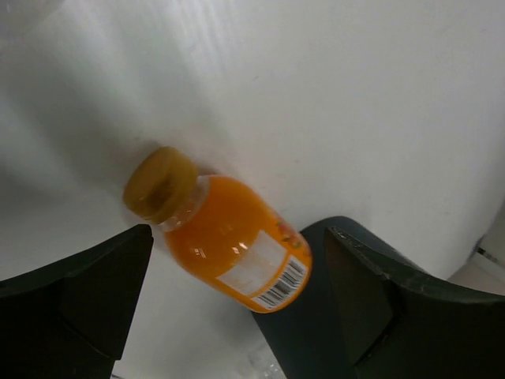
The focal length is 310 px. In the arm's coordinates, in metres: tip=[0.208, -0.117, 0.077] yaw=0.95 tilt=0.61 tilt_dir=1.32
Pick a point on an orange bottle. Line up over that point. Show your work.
Orange bottle: pixel (225, 236)
Where the gripper would land: (217, 206)
Gap right in the image ≈ -0.003 m
Gap up in the image ≈ -0.012 m
Image right, in the arm's axes = (cos(yaw), sin(yaw)) = (cos(0.95), sin(0.95)) = (0.582, 0.813)
Image up, in the arm's axes = (-sin(yaw), cos(yaw)) = (-0.813, 0.582)
Move = gap right × image right + gap up × image up = -0.003 × (0.582, 0.813) + (-0.012) × (-0.813, 0.582) = (0.008, -0.009) m
New position = tip + move = (0.208, -0.117) + (0.008, -0.009) = (0.216, -0.126) m
Length of the move = √(0.008² + (-0.009)²) = 0.012 m
Lined up to begin with (within 0.02 m)? 0.012 < 0.02, so yes
